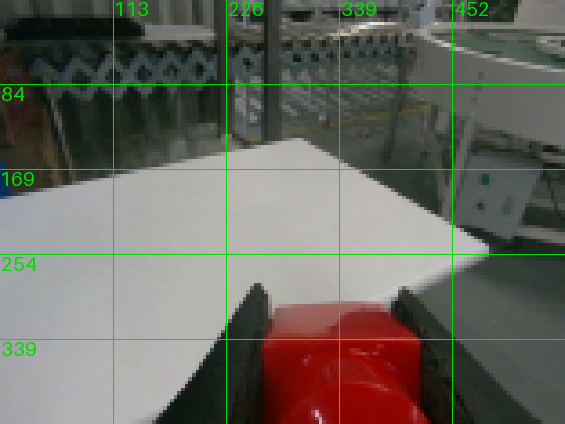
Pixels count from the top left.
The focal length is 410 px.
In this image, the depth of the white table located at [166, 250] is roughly 55.5cm.
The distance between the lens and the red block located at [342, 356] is 7.5cm.
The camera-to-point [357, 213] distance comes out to 65.2cm.
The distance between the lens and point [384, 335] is 8.0cm.
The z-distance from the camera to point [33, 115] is 122.6cm.
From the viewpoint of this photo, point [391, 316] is 8.9cm away.
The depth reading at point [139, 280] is 50.0cm.
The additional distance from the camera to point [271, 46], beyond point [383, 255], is 58.4cm.
